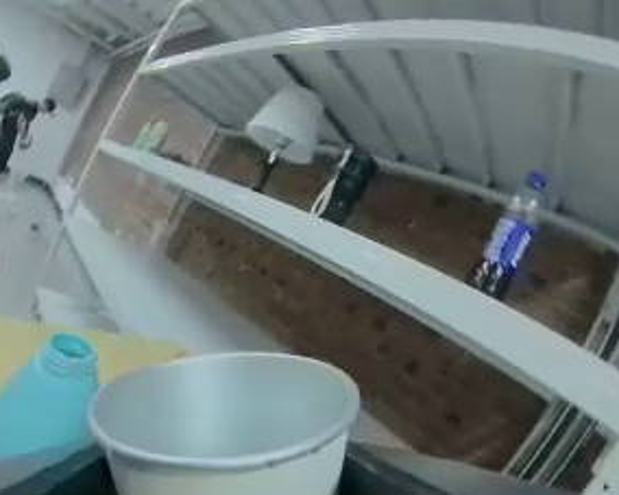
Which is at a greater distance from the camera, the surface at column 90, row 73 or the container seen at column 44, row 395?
the surface at column 90, row 73
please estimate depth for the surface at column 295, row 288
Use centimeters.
131.5 centimeters
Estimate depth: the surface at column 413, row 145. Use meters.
1.049 meters
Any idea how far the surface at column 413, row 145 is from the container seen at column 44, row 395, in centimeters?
111.3 centimeters
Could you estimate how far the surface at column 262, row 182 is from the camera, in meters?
0.950 meters
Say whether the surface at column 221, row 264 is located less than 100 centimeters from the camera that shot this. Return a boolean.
false
